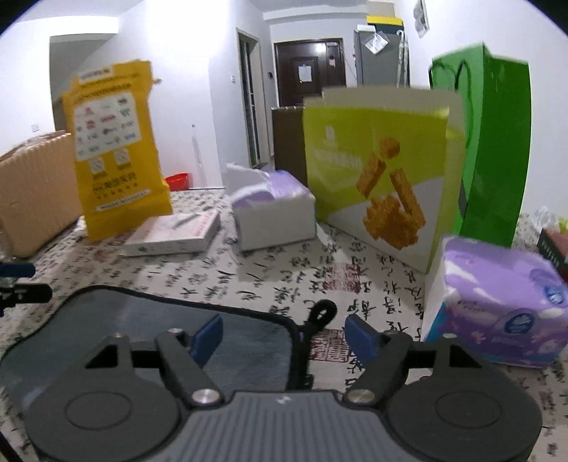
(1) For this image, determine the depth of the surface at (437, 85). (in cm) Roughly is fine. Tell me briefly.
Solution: It's roughly 27 cm from the lens.
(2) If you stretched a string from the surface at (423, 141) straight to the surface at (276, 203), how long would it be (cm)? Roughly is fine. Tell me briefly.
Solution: Estimated: 18 cm.
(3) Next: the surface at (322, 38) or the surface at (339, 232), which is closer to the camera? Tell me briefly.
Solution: It looks like the surface at (339, 232) is nearer.
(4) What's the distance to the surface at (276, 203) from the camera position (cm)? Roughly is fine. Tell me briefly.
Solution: Roughly 31 cm.
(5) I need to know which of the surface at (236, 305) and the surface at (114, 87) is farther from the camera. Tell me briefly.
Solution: The surface at (114, 87) is the more distant one.
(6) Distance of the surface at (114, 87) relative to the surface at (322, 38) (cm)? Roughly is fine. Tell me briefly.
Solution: They're about 457 cm apart.
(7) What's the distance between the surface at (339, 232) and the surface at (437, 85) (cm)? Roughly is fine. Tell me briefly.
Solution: It's about 27 cm.
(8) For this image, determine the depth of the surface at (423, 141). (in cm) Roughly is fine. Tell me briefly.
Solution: About 21 cm.
